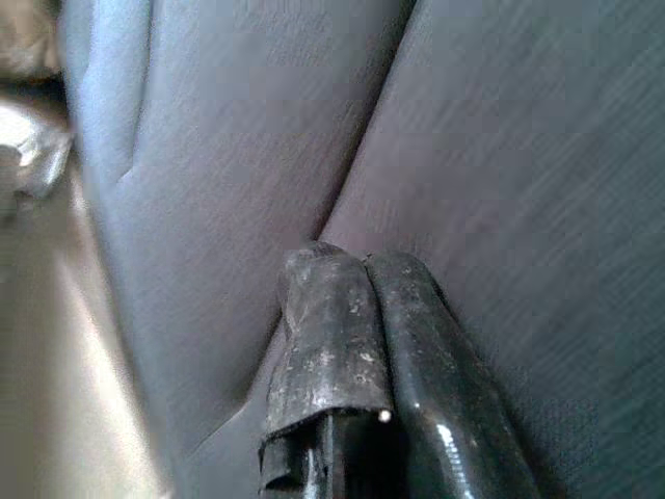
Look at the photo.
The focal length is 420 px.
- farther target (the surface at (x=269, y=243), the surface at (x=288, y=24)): the surface at (x=269, y=243)
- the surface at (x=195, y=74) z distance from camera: 213 mm
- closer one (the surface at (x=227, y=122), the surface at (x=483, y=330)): the surface at (x=483, y=330)
